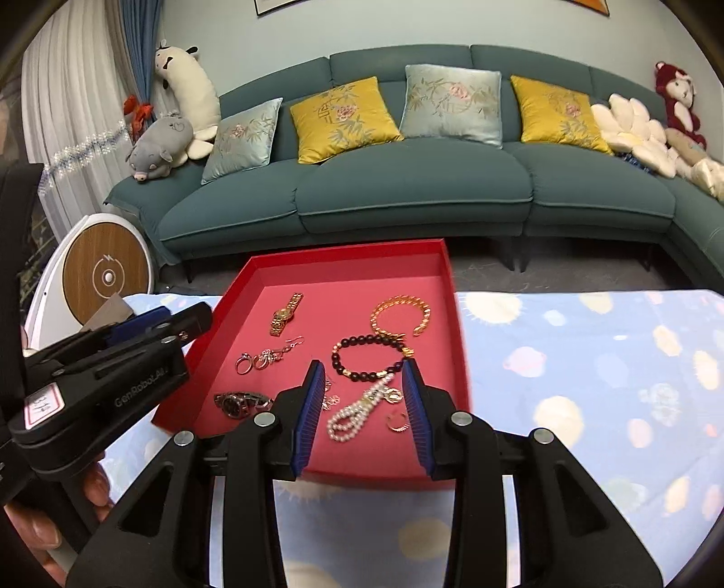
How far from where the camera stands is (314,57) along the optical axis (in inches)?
41.52

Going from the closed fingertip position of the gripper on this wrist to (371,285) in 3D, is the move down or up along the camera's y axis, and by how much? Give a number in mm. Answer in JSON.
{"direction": "up", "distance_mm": 46}

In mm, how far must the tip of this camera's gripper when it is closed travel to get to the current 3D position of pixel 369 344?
129

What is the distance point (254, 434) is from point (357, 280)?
0.887 feet

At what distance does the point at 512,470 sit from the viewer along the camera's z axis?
62 mm

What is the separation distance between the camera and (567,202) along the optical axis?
59.3cm

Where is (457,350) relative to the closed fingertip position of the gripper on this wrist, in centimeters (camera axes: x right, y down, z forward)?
(7.0, 0.6, 6.6)

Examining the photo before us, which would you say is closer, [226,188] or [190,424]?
[190,424]

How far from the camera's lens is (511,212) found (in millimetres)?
674

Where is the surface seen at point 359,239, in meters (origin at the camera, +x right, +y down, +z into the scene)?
(-0.009, -0.164, 0.839)

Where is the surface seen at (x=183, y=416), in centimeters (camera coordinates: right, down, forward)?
(-16.0, 11.1, 19.4)

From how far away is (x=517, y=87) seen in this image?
0.813 metres

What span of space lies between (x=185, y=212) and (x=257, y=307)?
0.869 metres

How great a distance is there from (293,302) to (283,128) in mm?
1128

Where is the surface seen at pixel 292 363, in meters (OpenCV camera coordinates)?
(-0.066, 0.067, 0.254)

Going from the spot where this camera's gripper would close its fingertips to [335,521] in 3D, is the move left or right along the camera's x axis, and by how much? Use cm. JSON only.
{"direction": "left", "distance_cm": 1.9}

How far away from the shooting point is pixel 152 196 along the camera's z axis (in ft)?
2.985

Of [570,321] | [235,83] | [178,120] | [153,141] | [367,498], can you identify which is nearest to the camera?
[367,498]

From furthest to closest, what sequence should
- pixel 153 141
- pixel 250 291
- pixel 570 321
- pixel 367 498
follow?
pixel 153 141, pixel 250 291, pixel 570 321, pixel 367 498

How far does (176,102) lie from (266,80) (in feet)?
2.393

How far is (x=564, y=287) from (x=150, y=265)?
1.630 metres

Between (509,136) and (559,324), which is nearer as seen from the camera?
(559,324)

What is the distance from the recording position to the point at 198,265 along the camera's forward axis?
130.9cm

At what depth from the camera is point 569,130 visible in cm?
70.6

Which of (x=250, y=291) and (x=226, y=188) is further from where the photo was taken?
(x=226, y=188)

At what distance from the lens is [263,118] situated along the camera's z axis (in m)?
1.022

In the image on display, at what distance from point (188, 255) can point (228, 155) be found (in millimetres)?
483
